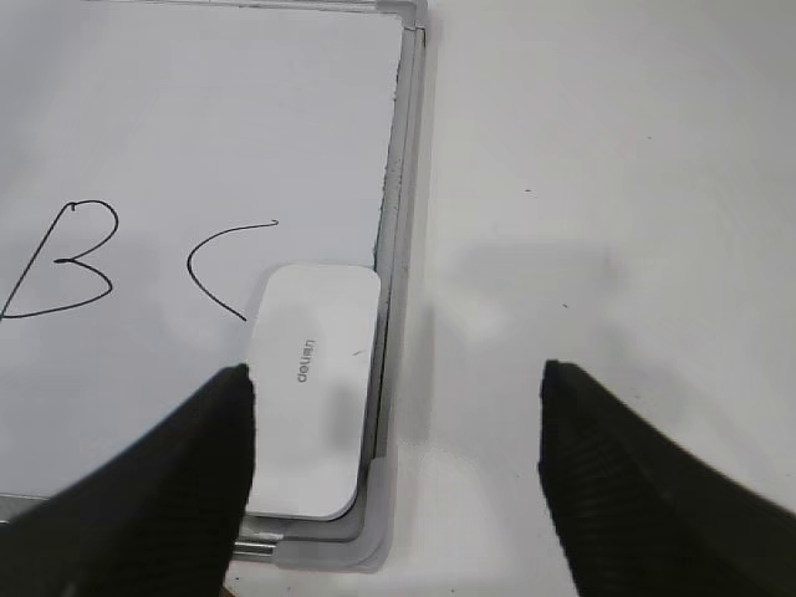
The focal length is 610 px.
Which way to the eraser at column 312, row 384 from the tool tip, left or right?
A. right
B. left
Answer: B.
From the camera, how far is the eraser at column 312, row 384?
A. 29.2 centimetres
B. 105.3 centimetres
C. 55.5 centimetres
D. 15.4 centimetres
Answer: A.
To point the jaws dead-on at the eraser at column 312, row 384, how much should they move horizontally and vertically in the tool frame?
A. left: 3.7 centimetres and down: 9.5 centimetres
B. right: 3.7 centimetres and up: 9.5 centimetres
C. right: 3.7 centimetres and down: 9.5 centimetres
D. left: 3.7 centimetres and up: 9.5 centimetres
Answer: A.
